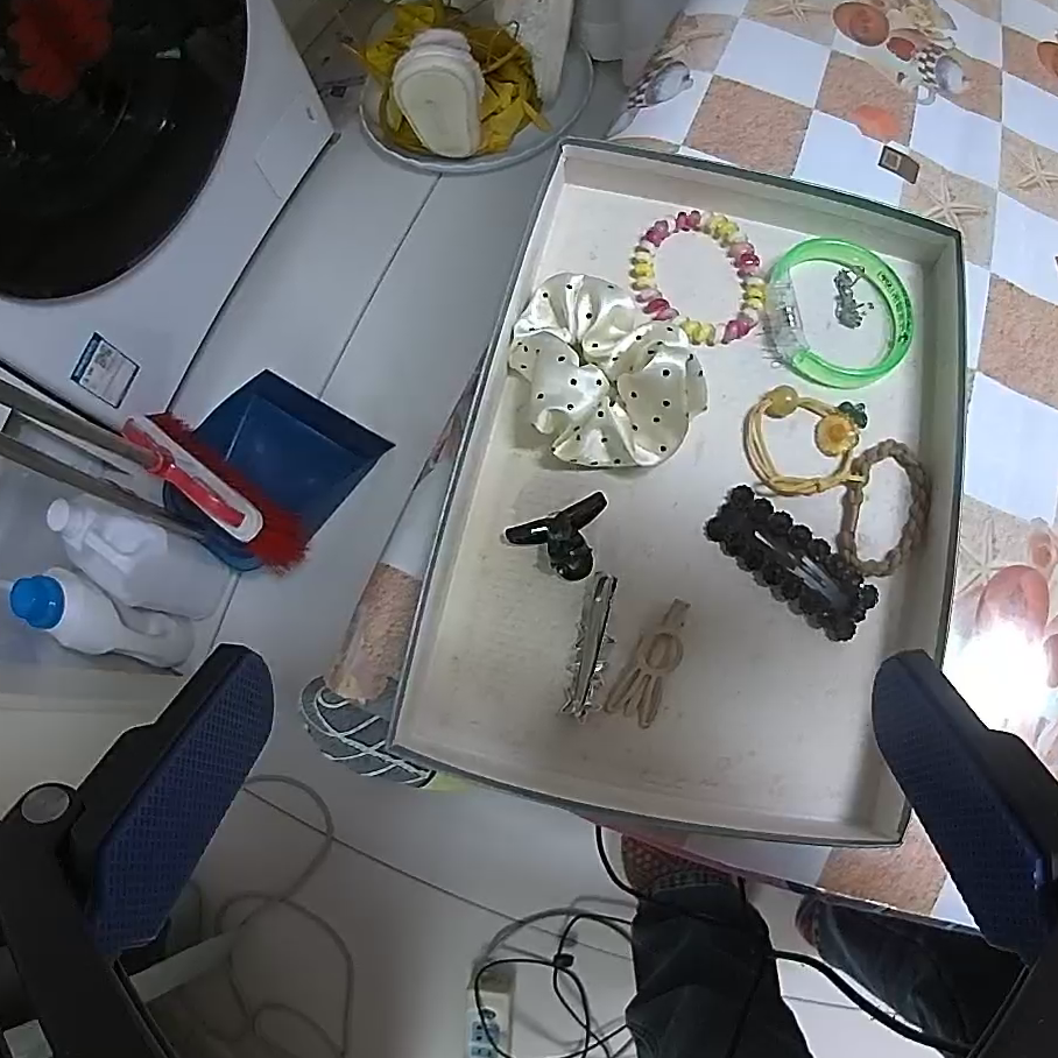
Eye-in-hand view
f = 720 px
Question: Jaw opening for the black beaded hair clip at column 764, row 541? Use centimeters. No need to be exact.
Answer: My estimate is 3 centimeters.

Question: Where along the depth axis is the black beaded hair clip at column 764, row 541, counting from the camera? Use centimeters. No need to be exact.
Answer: Maybe 30 centimeters.

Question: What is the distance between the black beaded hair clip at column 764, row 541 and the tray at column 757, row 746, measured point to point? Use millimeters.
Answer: That's roughly 89 millimeters.

